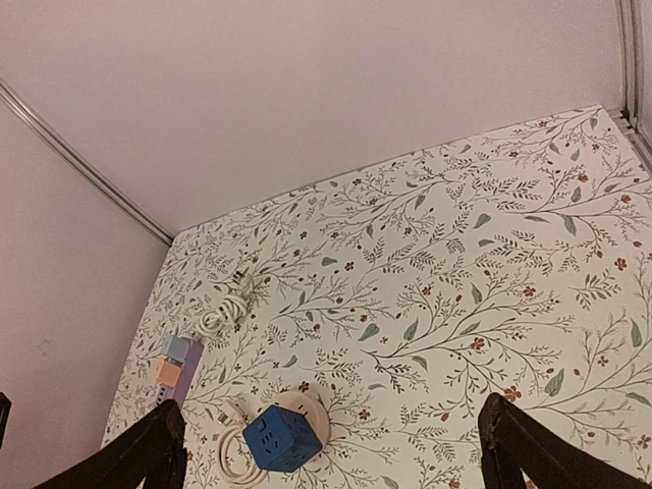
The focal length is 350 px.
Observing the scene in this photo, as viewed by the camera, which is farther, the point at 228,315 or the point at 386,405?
the point at 228,315

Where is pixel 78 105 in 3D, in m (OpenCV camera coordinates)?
(-0.572, -0.315, 0.616)

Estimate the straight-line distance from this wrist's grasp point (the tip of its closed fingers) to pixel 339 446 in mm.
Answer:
354

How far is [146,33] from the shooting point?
0.48m

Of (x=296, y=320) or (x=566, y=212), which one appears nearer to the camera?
(x=566, y=212)

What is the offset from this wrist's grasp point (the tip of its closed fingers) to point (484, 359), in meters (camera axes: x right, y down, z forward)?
(0.180, 0.082, 0.267)

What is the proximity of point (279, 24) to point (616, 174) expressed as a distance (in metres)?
0.56

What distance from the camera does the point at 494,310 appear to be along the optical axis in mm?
388

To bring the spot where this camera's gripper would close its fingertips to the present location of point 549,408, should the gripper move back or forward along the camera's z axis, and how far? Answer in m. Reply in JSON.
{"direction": "forward", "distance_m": 0.193}

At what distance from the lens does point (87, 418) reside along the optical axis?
647mm

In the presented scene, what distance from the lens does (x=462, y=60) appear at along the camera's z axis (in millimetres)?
467

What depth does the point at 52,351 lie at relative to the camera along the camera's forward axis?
622 millimetres

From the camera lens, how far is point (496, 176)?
0.50 metres

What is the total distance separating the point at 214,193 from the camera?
2.681ft

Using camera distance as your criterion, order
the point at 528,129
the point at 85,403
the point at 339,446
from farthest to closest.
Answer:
the point at 85,403 → the point at 528,129 → the point at 339,446

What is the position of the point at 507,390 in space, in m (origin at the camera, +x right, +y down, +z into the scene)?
(0.198, 0.162, 0.324)

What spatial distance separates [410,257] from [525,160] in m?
0.25

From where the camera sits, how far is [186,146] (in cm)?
70.0

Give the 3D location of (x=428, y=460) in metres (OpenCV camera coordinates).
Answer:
(0.111, 0.241, 0.322)

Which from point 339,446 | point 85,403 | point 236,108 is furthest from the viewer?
point 85,403

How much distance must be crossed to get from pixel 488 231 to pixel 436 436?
0.919ft

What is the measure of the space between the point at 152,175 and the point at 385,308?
66.0 cm

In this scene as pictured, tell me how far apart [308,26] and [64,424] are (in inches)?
38.71

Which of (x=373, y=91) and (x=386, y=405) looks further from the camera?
(x=373, y=91)

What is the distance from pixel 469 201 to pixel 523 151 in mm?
135

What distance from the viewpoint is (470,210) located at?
0.49 meters

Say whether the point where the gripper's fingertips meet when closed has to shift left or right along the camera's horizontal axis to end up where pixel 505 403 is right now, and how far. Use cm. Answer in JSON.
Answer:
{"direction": "right", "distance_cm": 4.8}
